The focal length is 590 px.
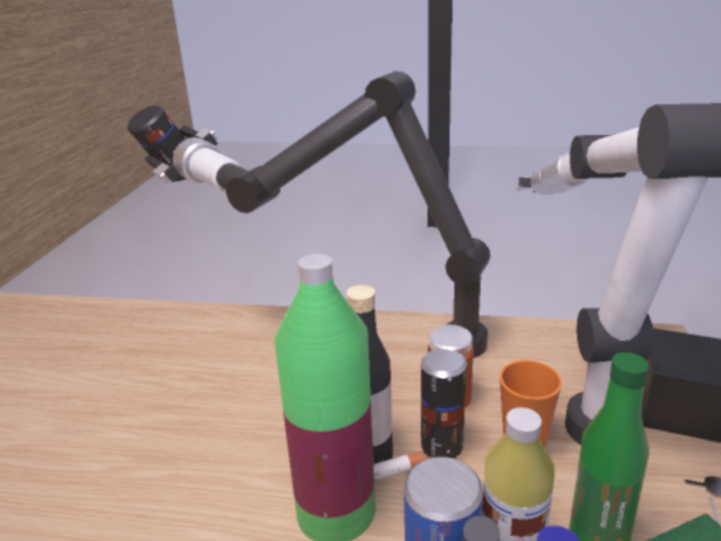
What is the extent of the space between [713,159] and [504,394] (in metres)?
0.351

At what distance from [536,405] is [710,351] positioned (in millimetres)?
270

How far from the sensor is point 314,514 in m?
0.621

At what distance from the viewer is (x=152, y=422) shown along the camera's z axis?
2.689 ft

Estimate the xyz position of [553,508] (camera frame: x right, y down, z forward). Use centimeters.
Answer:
(21.5, 26.4, 65.5)

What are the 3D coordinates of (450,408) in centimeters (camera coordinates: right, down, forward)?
(10.5, 15.8, 68.3)

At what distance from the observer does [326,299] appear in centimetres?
52.9

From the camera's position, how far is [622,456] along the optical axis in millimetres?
521

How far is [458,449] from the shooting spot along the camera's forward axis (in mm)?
721

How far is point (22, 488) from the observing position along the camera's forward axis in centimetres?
73.4

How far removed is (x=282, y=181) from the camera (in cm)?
82.0

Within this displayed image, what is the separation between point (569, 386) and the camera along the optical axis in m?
0.831

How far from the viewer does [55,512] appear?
70.0 centimetres

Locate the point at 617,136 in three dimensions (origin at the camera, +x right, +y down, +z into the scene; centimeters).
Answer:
(30.2, -15.7, 66.4)

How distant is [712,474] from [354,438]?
438 mm
